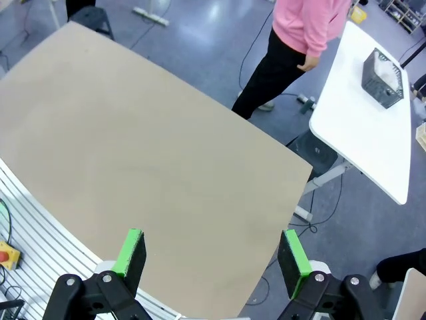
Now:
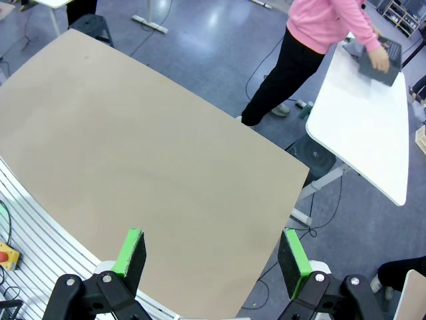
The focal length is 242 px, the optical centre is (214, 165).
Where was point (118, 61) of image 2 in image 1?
[119, 55]
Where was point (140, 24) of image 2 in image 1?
[141, 16]
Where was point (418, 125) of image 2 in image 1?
[419, 122]
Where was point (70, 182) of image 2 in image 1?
[71, 180]
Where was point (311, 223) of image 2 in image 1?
[311, 218]
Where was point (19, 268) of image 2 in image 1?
[20, 267]
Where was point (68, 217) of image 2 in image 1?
[69, 216]
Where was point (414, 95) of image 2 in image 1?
[415, 91]
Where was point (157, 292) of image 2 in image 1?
[160, 291]
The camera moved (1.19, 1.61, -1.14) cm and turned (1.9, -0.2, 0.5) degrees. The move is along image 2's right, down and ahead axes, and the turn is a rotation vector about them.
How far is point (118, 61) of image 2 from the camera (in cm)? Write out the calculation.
Match in image 1: (119, 55)
Lens distortion: too large to triangulate
Depth: about 81.9 cm
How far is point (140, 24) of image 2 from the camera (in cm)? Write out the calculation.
Match in image 1: (141, 16)
Lens distortion: too large to triangulate
Depth: about 219.4 cm
